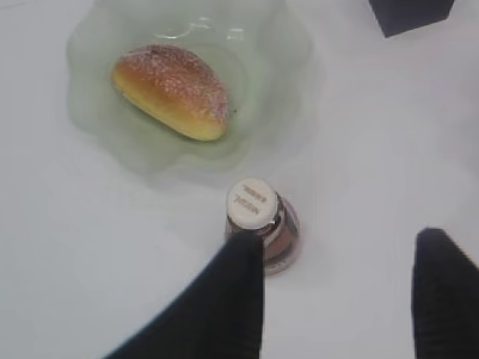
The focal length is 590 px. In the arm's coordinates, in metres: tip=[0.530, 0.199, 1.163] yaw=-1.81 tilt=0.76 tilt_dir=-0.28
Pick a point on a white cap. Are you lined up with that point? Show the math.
White cap: pixel (251, 199)
Spot straight below the gripper: (313, 340)
Gap right in the picture ≈ -0.042 m
Gap up in the picture ≈ 0.076 m
Picture right, in the arm's axes = (cos(yaw), sin(yaw)) = (cos(-1.81), sin(-1.81)) = (-0.237, -0.972)
Picture up, in the arm's axes = (-sin(yaw), cos(yaw)) = (0.972, -0.237)
Move = gap right · picture right + gap up · picture up = -0.042 · (-0.237, -0.972) + 0.076 · (0.972, -0.237) = (0.084, 0.023) m
Target = tip + move = (0.530, 0.199) + (0.084, 0.023) = (0.614, 0.222) m
Length of the move = √(0.084² + 0.023²) = 0.087 m
Lined up (within 0.02 m)? 0.087 ≥ 0.02, so no
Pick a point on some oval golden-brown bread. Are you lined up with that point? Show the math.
Oval golden-brown bread: pixel (164, 80)
Spot straight below the gripper: (313, 340)
Gap right in the picture ≈ -0.134 m
Gap up in the picture ≈ 0.206 m
Picture right, in the arm's axes = (cos(yaw), sin(yaw)) = (cos(-1.81), sin(-1.81)) = (-0.237, -0.972)
Picture up, in the arm's axes = (-sin(yaw), cos(yaw)) = (0.972, -0.237)
Move = gap right · picture right + gap up · picture up = -0.134 · (-0.237, -0.972) + 0.206 · (0.972, -0.237) = (0.232, 0.081) m
Target = tip + move = (0.530, 0.199) + (0.232, 0.081) = (0.762, 0.280) m
Length of the move = √(0.232² + 0.081²) = 0.246 m
Lined up (within 0.02 m)? 0.246 ≥ 0.02, so no
